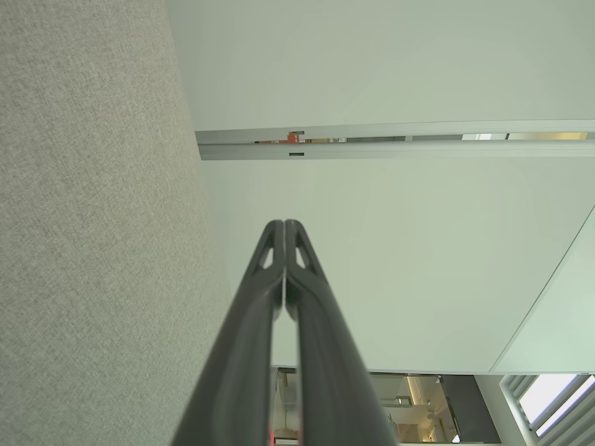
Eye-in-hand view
In camera coordinates, the surface at (15, 305) has a depth of 136 millimeters.
In this photo, of the surface at (344, 39) and the surface at (459, 227), the one closer to the camera is the surface at (344, 39).
The front-to-back separation from the surface at (44, 85) back to the surface at (137, 171) is 90 millimeters.
